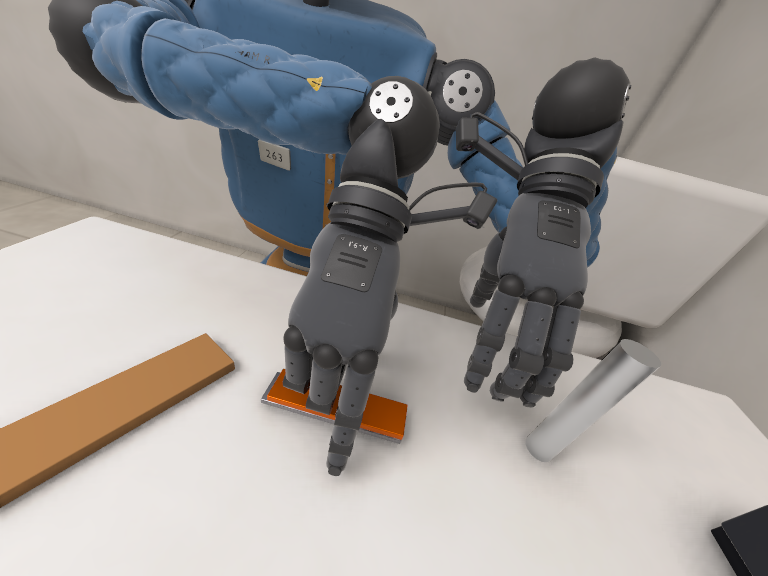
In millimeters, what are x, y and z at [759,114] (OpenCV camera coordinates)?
(883, -408, 700)

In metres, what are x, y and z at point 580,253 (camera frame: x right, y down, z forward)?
(0.152, -0.027, 0.230)

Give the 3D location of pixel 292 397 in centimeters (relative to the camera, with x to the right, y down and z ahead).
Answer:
(-8.1, 9.7, 26.3)

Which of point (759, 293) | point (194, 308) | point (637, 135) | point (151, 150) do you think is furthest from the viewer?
point (151, 150)

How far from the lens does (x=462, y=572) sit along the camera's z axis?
0.203 m

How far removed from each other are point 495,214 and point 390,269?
1.183 feet

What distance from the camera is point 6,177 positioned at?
176.3 cm

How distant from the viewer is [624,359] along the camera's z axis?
0.677ft

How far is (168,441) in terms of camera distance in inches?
8.99

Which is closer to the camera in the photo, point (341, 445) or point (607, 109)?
point (341, 445)

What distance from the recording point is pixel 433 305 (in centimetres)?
169.0

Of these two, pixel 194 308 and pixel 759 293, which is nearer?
pixel 194 308

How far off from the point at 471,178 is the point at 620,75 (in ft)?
0.926

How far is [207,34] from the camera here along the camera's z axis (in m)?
0.227

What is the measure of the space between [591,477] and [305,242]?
0.615m

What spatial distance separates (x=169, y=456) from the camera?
22.1 cm

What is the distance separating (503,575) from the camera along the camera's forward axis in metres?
0.206

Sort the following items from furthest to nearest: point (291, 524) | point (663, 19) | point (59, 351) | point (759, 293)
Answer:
point (663, 19), point (759, 293), point (59, 351), point (291, 524)

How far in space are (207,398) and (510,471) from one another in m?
0.276

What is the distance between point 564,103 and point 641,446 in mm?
351

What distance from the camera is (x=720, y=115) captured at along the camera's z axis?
79.7cm

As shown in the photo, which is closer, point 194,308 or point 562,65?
point 194,308

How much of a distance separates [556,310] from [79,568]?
1.118 ft
